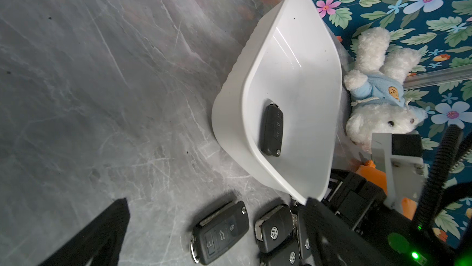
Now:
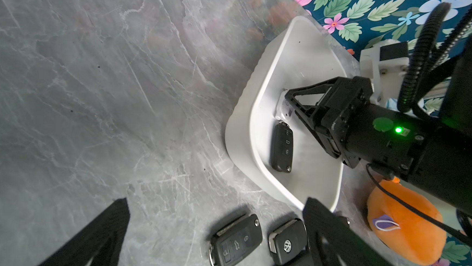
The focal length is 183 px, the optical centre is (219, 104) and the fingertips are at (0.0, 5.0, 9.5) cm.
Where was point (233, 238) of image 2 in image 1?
[218, 227]
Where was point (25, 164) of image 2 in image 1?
out of view
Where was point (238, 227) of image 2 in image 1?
[224, 215]
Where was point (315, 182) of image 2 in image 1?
[304, 167]
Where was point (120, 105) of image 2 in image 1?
[81, 70]
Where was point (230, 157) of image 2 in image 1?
[217, 139]
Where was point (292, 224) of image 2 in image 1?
[279, 209]
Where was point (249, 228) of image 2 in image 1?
[236, 216]
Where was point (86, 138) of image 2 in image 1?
[31, 110]
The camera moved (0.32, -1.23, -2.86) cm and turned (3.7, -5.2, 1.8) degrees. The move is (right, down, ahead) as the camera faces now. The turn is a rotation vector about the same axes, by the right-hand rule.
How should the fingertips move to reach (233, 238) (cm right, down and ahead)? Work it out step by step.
Same point in image 1: (218, 227)
Lens distortion: small
Corrected for the turn = (218, 227) rotated by (-3.7, 5.2, -1.8) degrees = (239, 245)
Disparity in y = 245 − 238 = 7 px, too small to triangulate
Depth by eye ≈ 19.3 cm
Right of the camera ≈ 1.5 cm
Down from the camera ≈ 13.2 cm
From the fingertips = (right, down, depth) − fingertips = (1.5, 13.2, 19.3) − (0.0, 5.0, 9.5) = (1.5, 8.2, 9.8) cm
Between the fingers? no
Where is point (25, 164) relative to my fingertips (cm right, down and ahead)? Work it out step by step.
Same point in image 1: out of view, so can't triangulate
Depth by eye ≈ 13.5 cm
Right of the camera ≈ -14.4 cm
Down from the camera ≈ 4.2 cm
From the fingertips = (right, down, depth) − fingertips = (-14.4, 4.2, 13.5) − (0.0, 5.0, 9.5) = (-14.4, -0.8, 4.0) cm
Between the fingers? no
